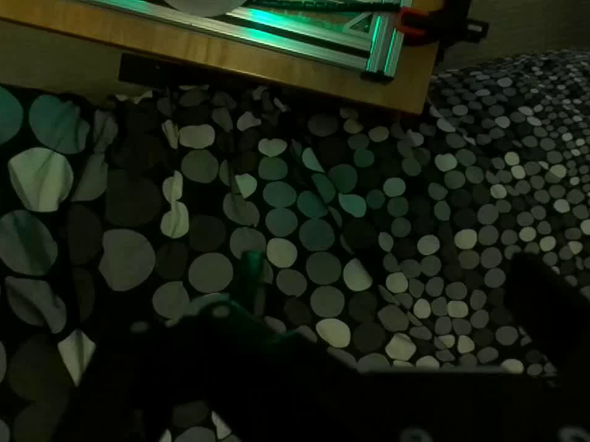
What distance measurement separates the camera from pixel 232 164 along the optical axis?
24.75 inches

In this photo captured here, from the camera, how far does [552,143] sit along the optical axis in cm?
66.3

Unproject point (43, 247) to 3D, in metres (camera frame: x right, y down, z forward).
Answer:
(-0.322, 0.034, 0.581)

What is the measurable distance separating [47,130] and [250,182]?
272 millimetres

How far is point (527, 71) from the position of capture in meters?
0.76

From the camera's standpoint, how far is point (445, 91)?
0.73 m

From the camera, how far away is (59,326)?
573 millimetres

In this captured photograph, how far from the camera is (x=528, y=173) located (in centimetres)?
64.4

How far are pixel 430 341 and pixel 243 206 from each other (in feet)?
1.07

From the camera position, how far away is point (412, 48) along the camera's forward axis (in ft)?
1.92

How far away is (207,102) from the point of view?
678 millimetres

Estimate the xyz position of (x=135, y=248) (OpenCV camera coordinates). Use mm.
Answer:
(-209, 37, 595)

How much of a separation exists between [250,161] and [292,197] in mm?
78

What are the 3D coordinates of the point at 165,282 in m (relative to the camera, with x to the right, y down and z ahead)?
(-0.171, 0.081, 0.598)

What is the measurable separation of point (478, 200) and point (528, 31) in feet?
3.19

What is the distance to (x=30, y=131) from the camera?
0.59 m

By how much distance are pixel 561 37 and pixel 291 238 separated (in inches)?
47.63

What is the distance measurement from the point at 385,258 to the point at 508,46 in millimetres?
1037
